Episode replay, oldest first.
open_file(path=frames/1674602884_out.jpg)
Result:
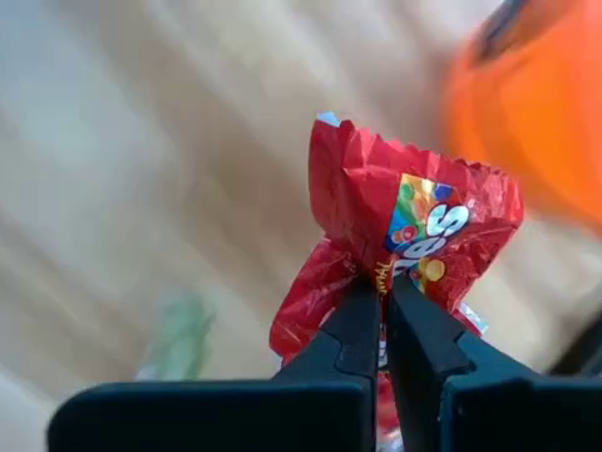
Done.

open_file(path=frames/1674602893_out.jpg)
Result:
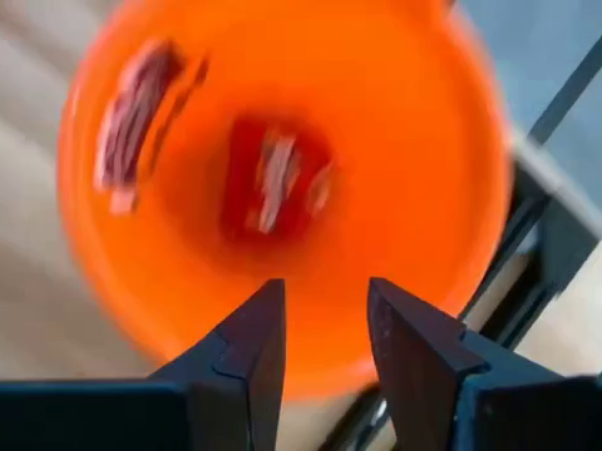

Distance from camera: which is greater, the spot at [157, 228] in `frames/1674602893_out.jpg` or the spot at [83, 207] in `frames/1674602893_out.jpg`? spot at [157, 228] in `frames/1674602893_out.jpg`
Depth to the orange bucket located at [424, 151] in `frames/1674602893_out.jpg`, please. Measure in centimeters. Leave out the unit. 19.5
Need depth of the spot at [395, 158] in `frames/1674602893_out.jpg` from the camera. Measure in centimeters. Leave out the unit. 21.7
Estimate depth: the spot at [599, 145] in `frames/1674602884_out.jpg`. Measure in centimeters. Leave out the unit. 10.6
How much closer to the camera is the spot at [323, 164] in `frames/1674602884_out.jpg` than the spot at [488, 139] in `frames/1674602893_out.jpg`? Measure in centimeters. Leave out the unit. 6.4
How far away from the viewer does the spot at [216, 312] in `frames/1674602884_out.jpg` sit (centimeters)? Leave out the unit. 22.5
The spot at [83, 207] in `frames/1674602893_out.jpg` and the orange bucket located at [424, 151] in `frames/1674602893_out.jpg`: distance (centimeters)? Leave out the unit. 14.8
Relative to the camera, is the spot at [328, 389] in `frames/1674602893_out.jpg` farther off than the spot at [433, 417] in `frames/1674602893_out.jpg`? Yes
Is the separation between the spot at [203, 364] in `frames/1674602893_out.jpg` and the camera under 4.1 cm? No
